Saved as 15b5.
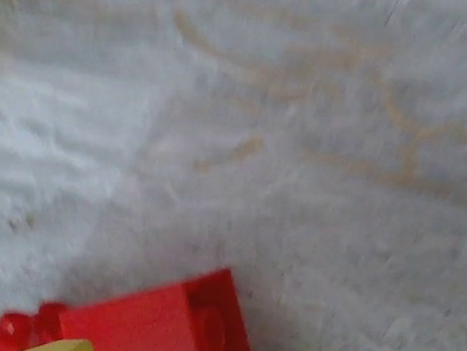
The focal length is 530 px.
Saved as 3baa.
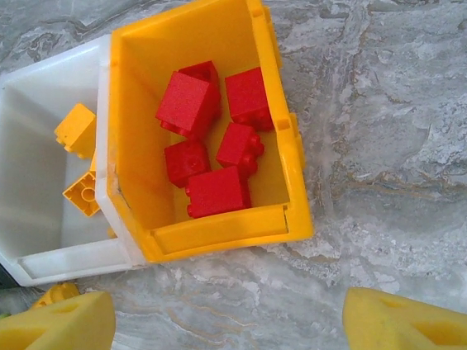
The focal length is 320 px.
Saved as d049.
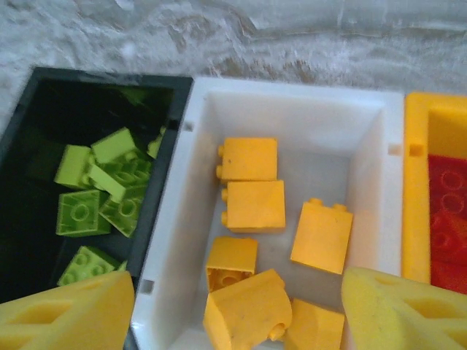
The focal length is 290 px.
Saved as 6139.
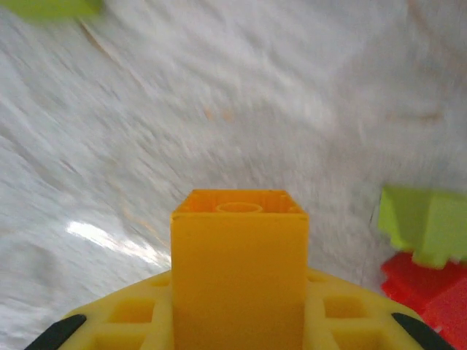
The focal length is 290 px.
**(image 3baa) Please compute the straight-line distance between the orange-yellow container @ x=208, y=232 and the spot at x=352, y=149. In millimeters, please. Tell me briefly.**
Straight line: 127mm.

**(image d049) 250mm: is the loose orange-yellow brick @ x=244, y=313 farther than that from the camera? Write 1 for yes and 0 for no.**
0

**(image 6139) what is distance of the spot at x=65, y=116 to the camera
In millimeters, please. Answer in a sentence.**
That's 121mm.

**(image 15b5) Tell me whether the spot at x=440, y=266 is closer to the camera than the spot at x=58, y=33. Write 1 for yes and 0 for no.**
1

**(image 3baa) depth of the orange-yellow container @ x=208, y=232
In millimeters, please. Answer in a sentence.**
The depth is 215mm.

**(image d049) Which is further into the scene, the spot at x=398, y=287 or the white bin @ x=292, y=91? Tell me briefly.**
Farther: the white bin @ x=292, y=91

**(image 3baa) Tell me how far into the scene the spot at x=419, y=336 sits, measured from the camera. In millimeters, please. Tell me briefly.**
Maybe 63mm.

